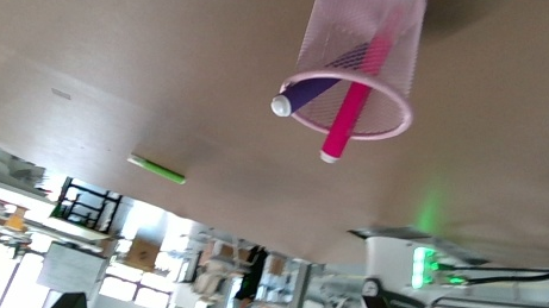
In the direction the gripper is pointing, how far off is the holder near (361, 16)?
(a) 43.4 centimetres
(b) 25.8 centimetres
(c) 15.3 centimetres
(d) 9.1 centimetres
(c) 15.3 centimetres
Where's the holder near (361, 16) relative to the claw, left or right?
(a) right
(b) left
(a) right
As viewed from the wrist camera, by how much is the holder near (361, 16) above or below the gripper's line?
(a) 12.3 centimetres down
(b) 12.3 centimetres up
(b) 12.3 centimetres up
